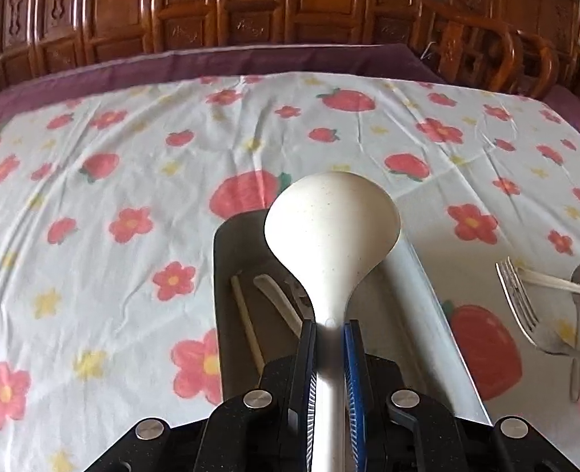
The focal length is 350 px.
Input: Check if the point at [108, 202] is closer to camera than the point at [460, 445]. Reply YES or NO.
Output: NO.
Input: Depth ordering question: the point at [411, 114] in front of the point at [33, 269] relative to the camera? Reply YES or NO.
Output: NO.
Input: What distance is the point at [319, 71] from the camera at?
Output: About 84.3 cm.
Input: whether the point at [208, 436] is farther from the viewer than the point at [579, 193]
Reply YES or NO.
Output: NO.
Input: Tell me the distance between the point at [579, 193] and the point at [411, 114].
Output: About 26.9 cm.
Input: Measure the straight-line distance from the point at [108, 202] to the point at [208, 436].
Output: About 30.6 cm.
